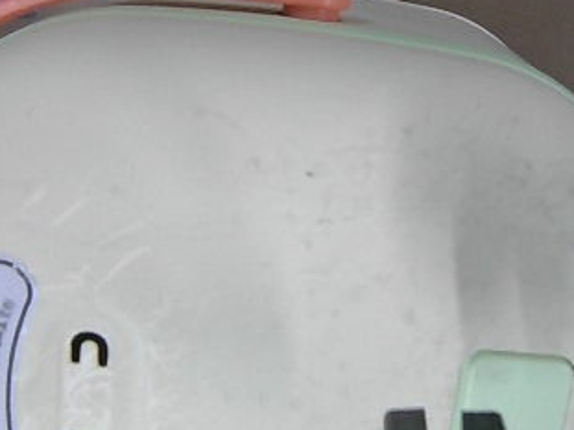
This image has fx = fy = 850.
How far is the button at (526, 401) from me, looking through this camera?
18.8 centimetres
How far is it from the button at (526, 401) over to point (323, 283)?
5.3 centimetres
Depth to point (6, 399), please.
19.8 centimetres
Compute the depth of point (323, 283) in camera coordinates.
18.2 centimetres
